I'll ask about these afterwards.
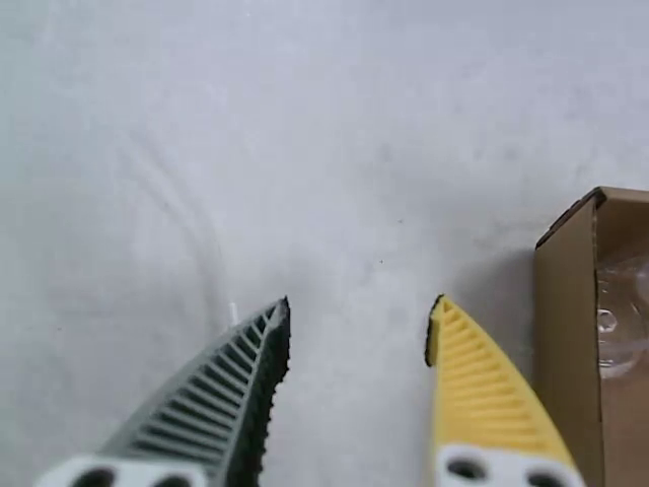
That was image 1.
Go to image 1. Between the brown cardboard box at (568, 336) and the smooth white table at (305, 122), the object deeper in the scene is the smooth white table.
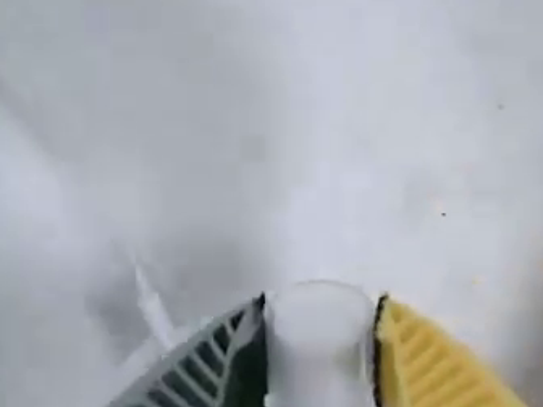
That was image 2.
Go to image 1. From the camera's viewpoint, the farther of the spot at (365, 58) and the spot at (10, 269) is the spot at (365, 58).
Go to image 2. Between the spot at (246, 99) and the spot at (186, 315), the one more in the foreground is the spot at (246, 99).
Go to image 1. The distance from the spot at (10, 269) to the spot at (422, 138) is 19.9cm.
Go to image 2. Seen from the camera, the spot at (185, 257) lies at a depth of 15.6cm.
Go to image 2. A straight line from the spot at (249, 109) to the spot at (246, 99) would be 0.2cm long.
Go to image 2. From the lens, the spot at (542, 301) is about 15.7cm away.
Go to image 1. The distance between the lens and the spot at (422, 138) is 22.5cm.
